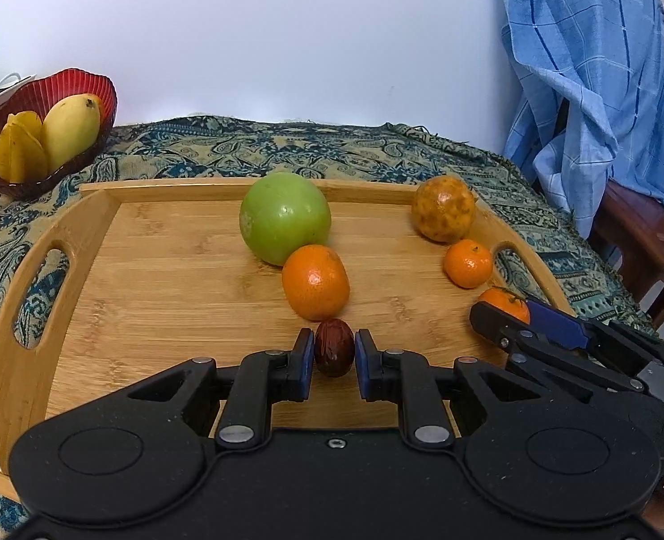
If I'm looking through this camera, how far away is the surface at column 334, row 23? 0.454 m
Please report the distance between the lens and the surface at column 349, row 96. 0.556 m
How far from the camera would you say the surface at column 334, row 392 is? 0.168 m
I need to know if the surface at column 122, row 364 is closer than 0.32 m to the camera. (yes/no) yes
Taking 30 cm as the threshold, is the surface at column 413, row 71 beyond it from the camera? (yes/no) yes
